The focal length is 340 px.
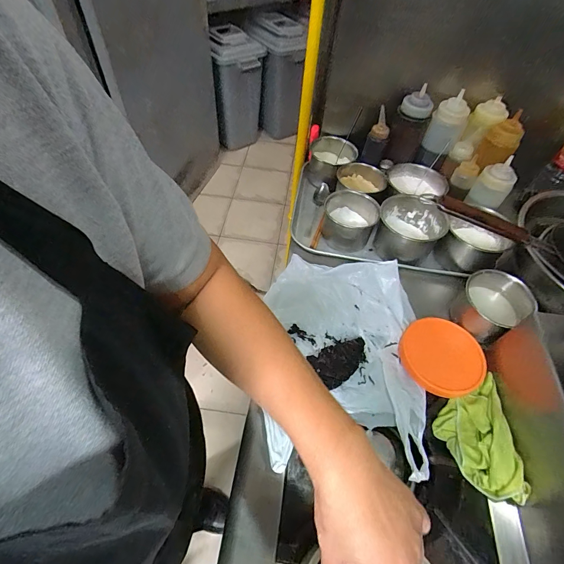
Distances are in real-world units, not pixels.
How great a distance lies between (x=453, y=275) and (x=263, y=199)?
1.309 metres

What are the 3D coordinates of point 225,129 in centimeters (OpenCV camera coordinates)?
(-32.1, -86.8, 191.9)

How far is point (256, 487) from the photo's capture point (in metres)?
0.501

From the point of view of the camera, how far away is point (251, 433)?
550mm

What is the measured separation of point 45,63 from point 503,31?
2.336 feet

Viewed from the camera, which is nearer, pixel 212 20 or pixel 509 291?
pixel 509 291

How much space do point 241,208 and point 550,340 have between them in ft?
5.198

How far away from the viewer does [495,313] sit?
0.663m

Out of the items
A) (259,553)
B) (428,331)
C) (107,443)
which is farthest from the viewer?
(428,331)

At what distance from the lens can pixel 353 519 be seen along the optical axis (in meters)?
0.256

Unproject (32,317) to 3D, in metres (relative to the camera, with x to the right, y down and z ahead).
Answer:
(-0.115, 0.016, 0.156)

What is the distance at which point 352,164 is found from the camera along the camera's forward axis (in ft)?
2.607

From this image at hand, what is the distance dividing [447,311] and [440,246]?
0.479 feet

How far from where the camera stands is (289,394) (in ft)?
0.947

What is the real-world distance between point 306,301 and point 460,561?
431 millimetres

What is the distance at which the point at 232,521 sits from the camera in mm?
478

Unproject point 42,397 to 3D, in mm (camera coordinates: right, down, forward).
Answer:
(-120, 58, 169)

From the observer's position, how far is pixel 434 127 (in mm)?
724

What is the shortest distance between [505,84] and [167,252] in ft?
2.694

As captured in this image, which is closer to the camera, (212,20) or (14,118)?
(14,118)

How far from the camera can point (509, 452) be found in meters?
0.485

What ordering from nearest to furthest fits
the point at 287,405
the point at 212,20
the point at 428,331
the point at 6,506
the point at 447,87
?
the point at 6,506 → the point at 287,405 → the point at 428,331 → the point at 447,87 → the point at 212,20

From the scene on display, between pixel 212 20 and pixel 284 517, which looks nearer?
pixel 284 517
